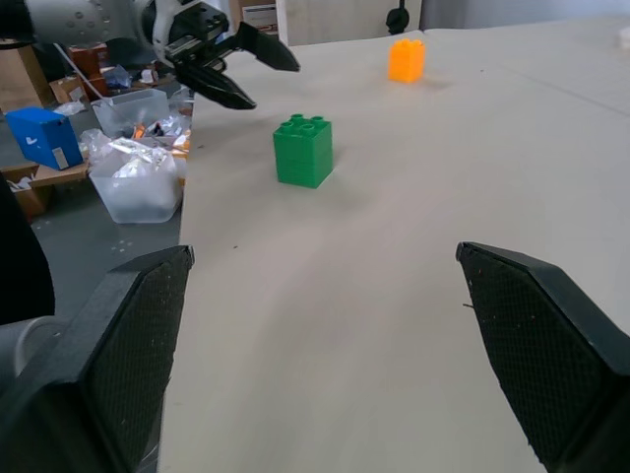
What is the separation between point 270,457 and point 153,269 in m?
0.09

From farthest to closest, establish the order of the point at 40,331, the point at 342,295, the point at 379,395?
the point at 40,331, the point at 342,295, the point at 379,395

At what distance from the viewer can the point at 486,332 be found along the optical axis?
89mm

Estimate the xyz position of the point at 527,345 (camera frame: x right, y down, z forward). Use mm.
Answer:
(41, 21, 73)

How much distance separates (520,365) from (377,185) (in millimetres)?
203

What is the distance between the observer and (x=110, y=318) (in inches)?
2.47

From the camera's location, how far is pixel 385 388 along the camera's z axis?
0.14 metres

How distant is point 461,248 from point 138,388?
3.31 inches

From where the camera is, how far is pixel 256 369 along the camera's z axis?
0.16 meters

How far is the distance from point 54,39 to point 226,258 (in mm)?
268

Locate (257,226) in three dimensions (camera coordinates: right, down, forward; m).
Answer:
(-0.032, -0.006, 0.238)

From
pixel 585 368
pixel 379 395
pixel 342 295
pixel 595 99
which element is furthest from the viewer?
pixel 595 99

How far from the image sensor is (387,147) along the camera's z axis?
0.32m

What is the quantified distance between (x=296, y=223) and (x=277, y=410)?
120 millimetres

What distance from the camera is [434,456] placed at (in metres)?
0.12

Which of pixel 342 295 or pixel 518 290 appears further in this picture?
pixel 342 295

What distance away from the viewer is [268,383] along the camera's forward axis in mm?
151

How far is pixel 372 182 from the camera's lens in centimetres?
27.4

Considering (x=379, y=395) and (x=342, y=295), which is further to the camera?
(x=342, y=295)

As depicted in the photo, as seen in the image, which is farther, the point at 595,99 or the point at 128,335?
the point at 595,99

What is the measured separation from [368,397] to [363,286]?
0.193ft

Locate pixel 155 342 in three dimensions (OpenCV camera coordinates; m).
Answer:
(-0.030, 0.021, 0.076)

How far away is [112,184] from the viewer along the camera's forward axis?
1362 millimetres
